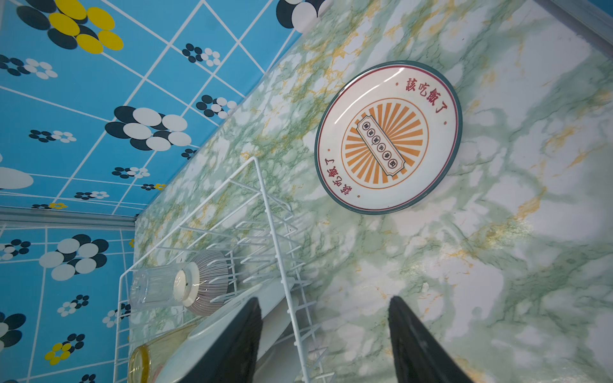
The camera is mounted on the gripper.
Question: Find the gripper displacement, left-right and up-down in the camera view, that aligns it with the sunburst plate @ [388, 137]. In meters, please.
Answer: right 0.091; up 0.011

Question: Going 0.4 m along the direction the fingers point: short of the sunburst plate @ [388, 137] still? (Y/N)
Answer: N

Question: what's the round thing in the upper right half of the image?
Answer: a plate with a sunburst design

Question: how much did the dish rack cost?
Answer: can't tell from the photo

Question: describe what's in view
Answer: A wrist or gripper camera looks down at a green-veined marble-look counter with a round decorated plate, a white wire dish rack holding dishes and cups, and blue tiled walls with dot flower patterns.

